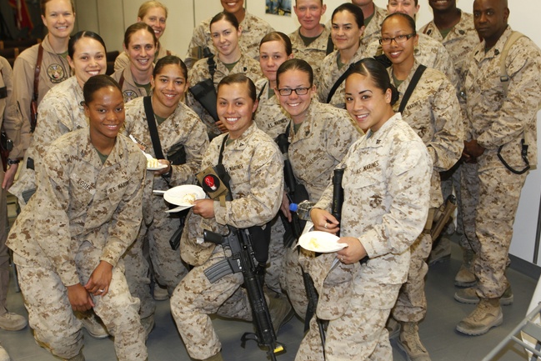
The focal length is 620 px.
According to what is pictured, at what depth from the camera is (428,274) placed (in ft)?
15.0

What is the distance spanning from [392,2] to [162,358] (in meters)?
2.77

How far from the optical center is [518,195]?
3.84 m

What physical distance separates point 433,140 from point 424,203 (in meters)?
1.07

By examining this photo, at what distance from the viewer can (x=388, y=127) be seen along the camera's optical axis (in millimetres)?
2522

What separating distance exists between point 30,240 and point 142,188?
609 mm

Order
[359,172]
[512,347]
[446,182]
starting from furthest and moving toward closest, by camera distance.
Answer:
[446,182] → [512,347] → [359,172]

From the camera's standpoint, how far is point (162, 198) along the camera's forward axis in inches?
146

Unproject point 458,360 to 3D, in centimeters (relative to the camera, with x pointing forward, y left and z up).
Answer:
(347, -105, -101)

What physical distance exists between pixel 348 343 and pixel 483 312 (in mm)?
1536

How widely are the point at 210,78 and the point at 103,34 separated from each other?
26.8 ft

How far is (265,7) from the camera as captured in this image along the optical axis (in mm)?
7208

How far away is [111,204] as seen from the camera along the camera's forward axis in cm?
306

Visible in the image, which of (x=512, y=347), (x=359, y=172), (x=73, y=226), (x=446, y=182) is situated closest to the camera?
(x=359, y=172)

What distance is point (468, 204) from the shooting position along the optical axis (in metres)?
4.28

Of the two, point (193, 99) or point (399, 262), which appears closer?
point (399, 262)

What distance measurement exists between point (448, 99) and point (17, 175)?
2468 millimetres

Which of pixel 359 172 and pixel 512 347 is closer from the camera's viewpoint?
pixel 359 172

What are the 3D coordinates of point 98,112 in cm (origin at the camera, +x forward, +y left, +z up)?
(286, 79, 31)

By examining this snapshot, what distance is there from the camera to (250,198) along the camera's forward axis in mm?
2973

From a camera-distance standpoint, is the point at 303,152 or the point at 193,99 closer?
the point at 303,152

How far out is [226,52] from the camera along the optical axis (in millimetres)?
4146

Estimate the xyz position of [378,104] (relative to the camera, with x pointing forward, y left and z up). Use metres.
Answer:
(2.52, -0.43, 0.30)
